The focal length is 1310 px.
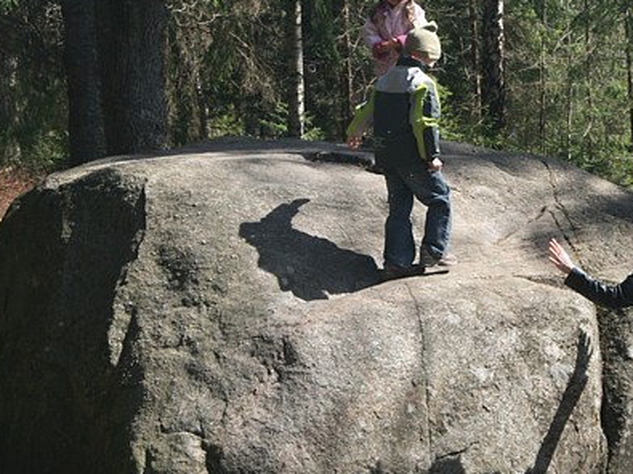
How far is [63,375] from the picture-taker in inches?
265

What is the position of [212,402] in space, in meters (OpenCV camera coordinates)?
(-0.48, 0.77, 6.11)

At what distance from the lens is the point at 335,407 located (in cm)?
610

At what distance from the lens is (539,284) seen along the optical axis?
263 inches

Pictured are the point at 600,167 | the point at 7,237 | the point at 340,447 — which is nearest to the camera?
the point at 340,447

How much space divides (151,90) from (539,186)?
4771 mm

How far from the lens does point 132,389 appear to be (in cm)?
621

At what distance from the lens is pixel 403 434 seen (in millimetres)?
6164

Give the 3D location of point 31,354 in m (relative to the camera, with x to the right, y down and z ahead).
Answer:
(-1.49, 0.62, 6.92)

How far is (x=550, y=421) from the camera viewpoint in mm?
6471

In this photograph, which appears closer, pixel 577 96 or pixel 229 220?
pixel 229 220

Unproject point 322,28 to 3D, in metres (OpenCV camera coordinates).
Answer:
(0.09, -2.97, 18.65)

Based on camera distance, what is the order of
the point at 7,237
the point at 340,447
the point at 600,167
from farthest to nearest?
the point at 600,167
the point at 7,237
the point at 340,447

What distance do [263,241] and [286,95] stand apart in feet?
61.9

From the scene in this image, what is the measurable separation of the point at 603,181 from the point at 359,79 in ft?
59.6

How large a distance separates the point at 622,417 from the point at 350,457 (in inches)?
62.0

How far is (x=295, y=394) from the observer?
610 centimetres

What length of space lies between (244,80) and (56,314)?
11400 millimetres

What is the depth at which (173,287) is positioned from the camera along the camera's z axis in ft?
21.2

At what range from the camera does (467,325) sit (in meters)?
6.33

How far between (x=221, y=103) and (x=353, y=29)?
356cm

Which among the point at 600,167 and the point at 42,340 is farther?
the point at 600,167

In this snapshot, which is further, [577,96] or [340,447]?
[577,96]
